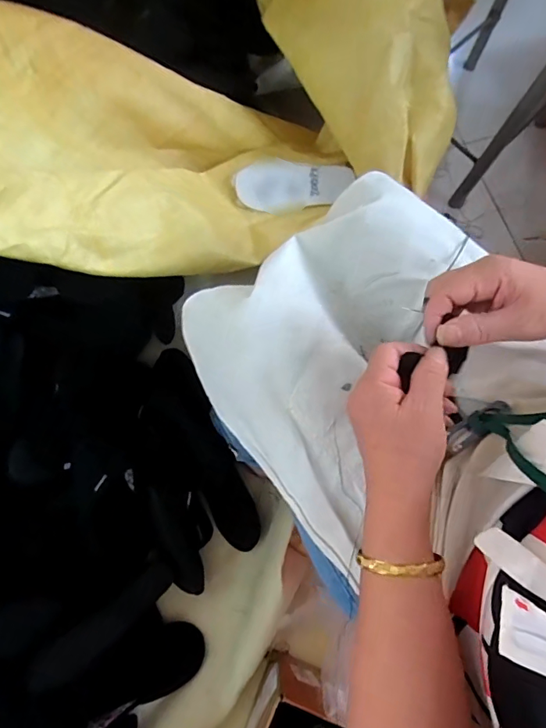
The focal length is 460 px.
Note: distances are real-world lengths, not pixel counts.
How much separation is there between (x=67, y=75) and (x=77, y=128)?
0.233 ft

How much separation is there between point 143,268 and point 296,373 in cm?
32.6

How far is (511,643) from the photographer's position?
210mm

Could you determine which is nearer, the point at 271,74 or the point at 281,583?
the point at 281,583

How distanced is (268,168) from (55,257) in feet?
1.202

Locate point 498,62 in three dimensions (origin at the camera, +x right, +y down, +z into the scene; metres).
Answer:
(0.522, -0.699, 1.057)

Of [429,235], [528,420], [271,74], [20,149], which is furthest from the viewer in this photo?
[271,74]

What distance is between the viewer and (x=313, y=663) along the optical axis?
0.773 metres

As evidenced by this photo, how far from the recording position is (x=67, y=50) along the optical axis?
2.156ft

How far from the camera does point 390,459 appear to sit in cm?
31.4

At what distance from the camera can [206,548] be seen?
804mm

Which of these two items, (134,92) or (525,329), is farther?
(134,92)

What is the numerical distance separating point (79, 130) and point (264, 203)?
0.297m

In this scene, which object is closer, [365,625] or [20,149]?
[365,625]

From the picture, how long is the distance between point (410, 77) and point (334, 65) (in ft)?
0.365

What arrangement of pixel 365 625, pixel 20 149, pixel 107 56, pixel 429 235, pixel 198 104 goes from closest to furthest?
pixel 365 625 → pixel 429 235 → pixel 20 149 → pixel 107 56 → pixel 198 104

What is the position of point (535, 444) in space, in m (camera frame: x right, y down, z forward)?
(0.173, 0.053, 0.304)

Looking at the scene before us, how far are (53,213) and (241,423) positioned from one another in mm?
380

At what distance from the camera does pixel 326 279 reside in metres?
0.508

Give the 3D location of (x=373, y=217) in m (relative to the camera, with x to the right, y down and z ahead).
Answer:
(0.102, -0.149, 0.467)

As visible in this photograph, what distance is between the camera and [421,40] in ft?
2.073

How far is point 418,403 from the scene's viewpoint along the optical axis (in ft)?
1.037

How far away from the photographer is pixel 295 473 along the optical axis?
437 mm
